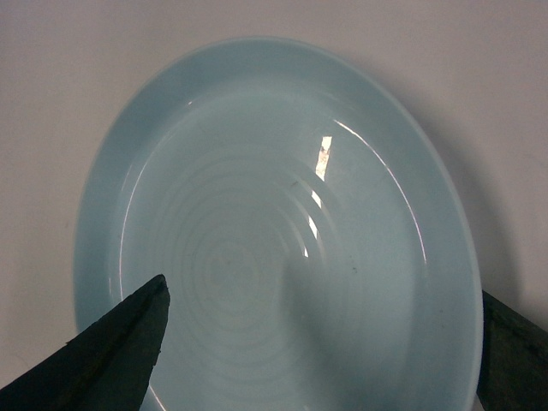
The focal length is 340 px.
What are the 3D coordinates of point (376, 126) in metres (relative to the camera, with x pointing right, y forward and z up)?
(0.030, 0.105, 0.027)

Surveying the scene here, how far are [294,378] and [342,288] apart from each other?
0.127 ft

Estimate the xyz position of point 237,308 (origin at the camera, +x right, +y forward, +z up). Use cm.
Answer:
(-1.6, 13.5, -3.7)

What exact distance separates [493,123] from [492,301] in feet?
0.163

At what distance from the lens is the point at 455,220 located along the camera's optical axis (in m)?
0.094

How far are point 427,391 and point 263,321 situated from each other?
0.059 metres

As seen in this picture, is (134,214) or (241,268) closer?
(241,268)

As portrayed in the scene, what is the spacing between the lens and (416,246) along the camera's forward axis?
100 mm

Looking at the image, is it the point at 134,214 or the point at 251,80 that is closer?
the point at 251,80

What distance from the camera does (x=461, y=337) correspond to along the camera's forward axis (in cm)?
8.9

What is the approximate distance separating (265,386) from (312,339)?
29 mm

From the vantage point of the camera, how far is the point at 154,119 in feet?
0.518

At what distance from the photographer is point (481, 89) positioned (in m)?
0.099

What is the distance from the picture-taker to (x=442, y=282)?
9.5 cm

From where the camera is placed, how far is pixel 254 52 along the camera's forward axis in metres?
0.126

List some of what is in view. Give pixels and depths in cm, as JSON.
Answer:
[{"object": "tray", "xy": [282, 248], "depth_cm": 12.3}]

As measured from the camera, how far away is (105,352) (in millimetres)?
69

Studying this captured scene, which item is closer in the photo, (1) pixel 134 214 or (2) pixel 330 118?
(2) pixel 330 118
